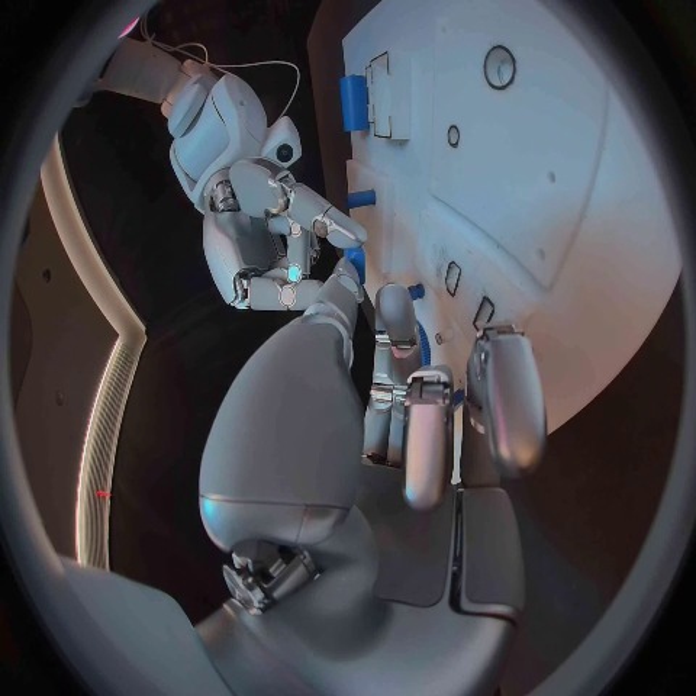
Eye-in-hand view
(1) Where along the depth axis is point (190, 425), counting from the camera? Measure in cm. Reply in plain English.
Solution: The camera sees point (190, 425) at a depth of 65.5 cm.
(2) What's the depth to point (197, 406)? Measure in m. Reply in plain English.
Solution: The range from the camera to point (197, 406) is 0.697 m.
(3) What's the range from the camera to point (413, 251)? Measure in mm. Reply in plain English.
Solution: Measured from the camera, point (413, 251) is 201 mm away.
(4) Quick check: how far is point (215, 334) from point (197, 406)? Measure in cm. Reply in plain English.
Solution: Measured in 3D, the distance from point (215, 334) to point (197, 406) is 34.2 cm.
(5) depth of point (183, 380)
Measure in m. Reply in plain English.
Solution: In camera coordinates, point (183, 380) has a depth of 0.778 m.
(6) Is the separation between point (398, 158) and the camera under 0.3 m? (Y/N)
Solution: Y
